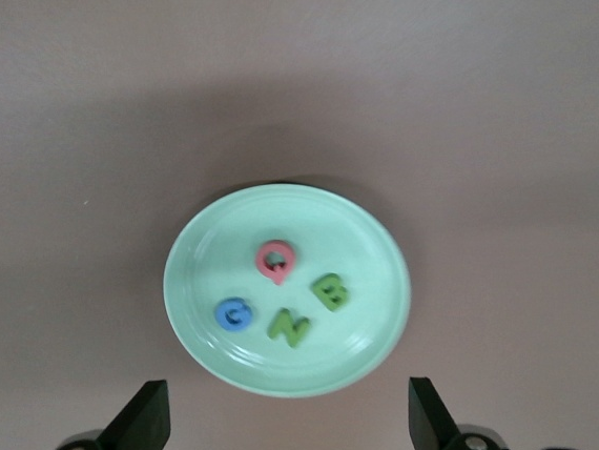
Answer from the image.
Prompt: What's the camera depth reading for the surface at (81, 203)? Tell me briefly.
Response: It's roughly 34 cm from the lens.

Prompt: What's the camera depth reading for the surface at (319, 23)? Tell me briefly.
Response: It's roughly 28 cm from the lens.

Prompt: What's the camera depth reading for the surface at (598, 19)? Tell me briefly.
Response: It's roughly 27 cm from the lens.

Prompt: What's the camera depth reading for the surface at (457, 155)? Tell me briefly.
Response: It's roughly 31 cm from the lens.

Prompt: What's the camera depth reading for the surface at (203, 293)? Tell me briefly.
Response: It's roughly 36 cm from the lens.

